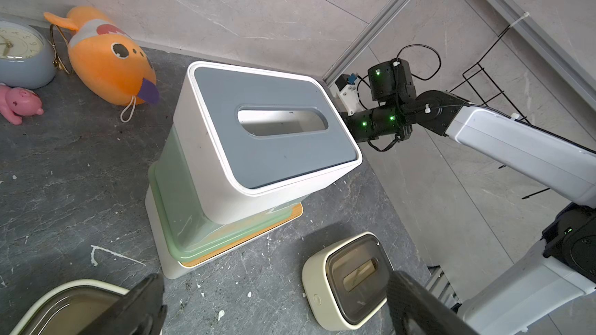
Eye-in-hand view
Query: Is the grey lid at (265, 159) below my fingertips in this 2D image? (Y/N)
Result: N.
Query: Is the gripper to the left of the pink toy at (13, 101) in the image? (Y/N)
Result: N.
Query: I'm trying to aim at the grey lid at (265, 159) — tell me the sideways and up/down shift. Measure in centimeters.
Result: 0.9 centimeters left, 0.3 centimeters up.
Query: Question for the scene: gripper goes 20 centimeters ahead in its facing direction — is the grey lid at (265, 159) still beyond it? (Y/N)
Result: N.
